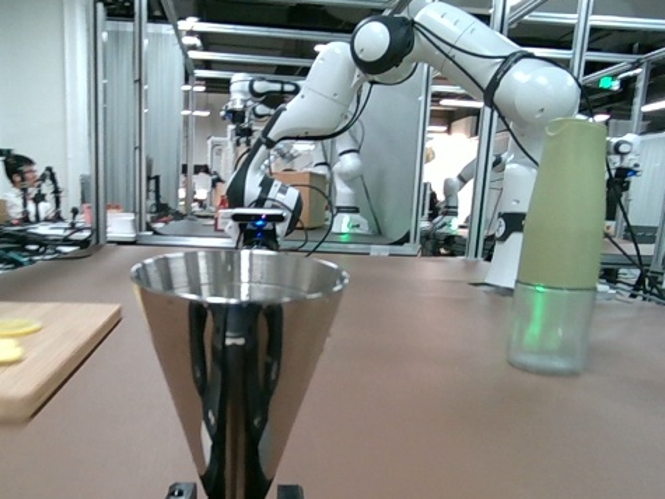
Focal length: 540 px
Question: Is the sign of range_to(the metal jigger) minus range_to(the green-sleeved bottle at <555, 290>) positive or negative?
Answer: negative

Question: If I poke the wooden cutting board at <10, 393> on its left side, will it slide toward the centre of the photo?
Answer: yes

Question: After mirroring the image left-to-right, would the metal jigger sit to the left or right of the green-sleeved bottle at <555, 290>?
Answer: right

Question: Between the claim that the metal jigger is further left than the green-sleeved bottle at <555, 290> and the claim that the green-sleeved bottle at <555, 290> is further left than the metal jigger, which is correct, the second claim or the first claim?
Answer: the first claim

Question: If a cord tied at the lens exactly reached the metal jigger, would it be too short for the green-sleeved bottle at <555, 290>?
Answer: yes

